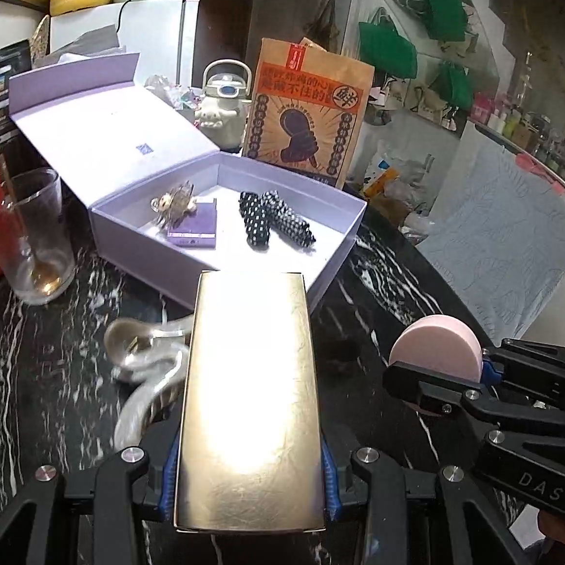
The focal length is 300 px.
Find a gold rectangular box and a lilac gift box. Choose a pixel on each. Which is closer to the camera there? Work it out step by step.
Gold rectangular box: at (249, 464), depth ≈ 8.1 cm
Lilac gift box: at (119, 145), depth ≈ 29.2 cm
Compare the depths: 8.1 < 29.2
Closer: gold rectangular box
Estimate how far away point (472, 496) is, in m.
0.051
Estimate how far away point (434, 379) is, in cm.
11.5
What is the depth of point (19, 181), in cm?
20.4
